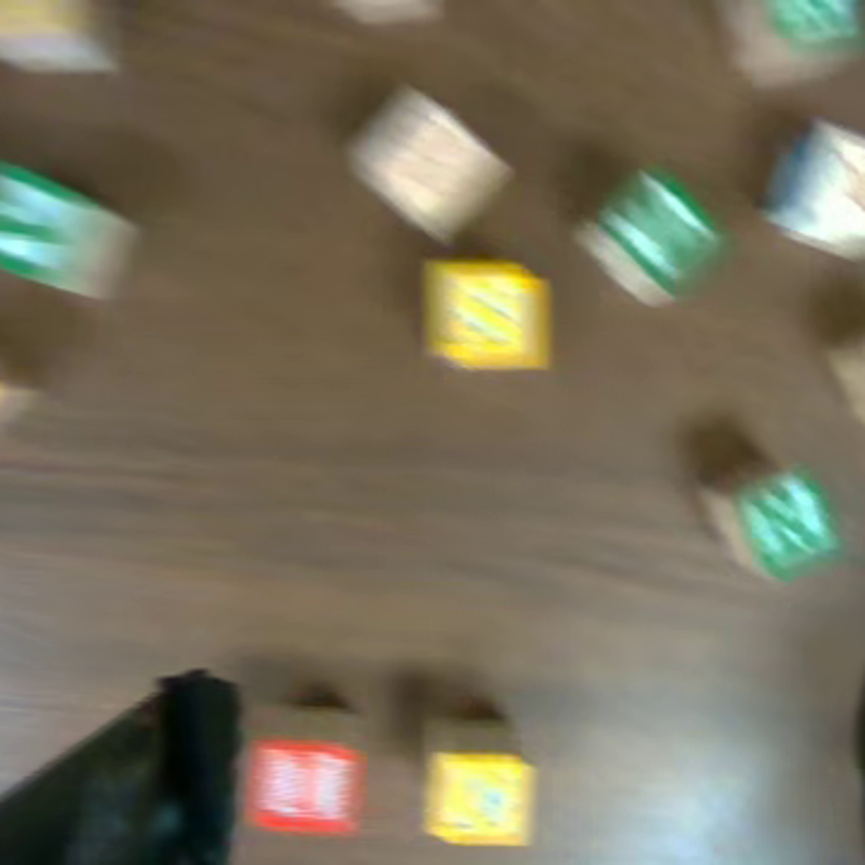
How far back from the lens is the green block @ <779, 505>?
About 28.1 centimetres.
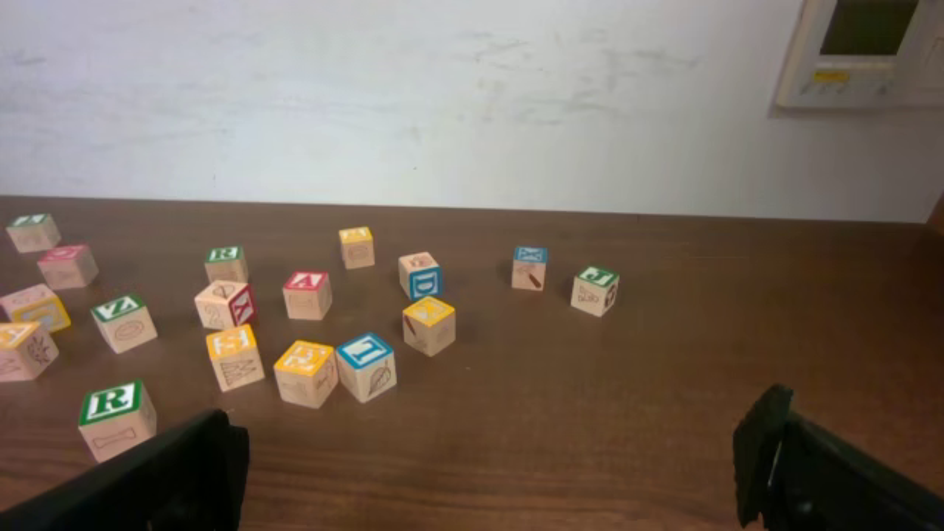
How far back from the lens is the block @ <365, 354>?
About 33.2 centimetres.
